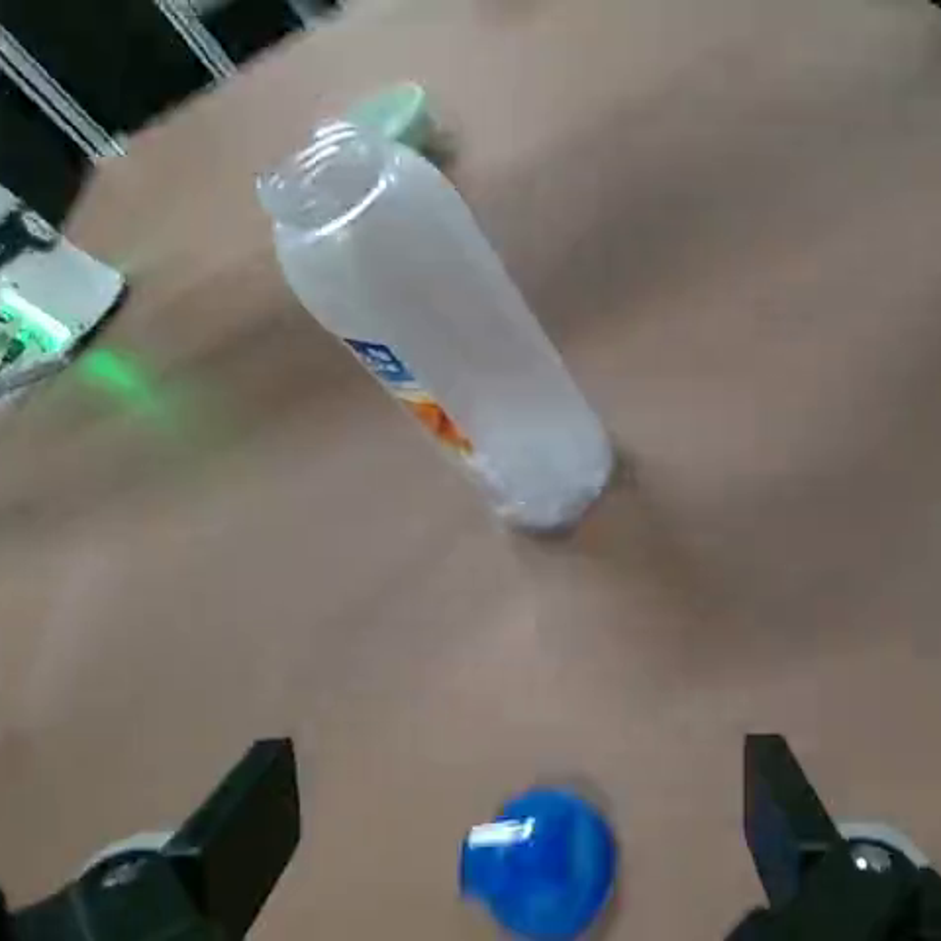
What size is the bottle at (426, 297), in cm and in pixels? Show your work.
Real size: about 23.6 cm
Edges: (293, 155), (602, 486)
Size in the image = sqrt((602 - 293)^2 + (486 - 155)^2) = 453 px
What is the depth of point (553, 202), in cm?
66.0
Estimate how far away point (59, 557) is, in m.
0.679
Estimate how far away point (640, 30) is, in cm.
77.5
